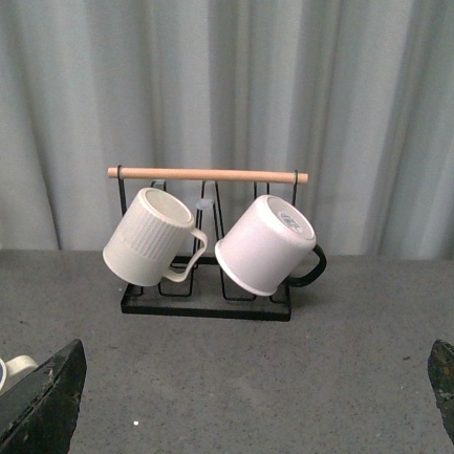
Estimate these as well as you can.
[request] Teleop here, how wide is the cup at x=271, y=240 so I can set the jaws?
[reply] That'd be about 112 mm.
